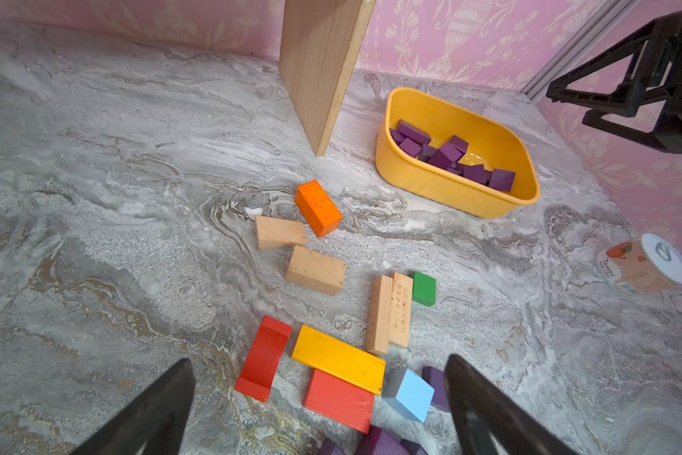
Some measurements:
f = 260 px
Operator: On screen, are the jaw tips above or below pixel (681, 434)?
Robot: above
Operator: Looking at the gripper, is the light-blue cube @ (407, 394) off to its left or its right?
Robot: right
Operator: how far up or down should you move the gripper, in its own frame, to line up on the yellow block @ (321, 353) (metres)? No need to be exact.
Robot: 0.12 metres down
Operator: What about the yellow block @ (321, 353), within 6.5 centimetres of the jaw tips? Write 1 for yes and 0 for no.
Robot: 0
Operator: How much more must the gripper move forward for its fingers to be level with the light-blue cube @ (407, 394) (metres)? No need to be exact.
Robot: approx. 0.08 metres
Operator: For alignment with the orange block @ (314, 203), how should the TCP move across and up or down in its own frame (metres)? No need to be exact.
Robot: 0.01 metres to the left; 0.03 metres down
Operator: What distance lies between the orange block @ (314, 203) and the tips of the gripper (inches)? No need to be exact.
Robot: approx. 9 inches
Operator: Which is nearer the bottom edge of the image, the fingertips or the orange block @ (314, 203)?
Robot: the fingertips
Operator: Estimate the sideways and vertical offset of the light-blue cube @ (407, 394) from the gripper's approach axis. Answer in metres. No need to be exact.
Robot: 0.08 metres to the right; 0.14 metres down
